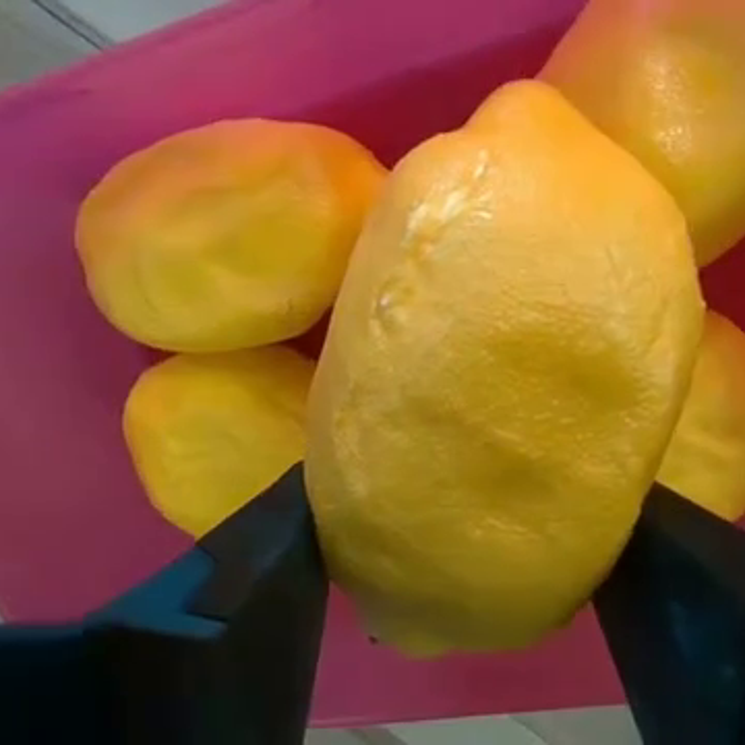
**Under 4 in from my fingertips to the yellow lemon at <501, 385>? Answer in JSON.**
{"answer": true}

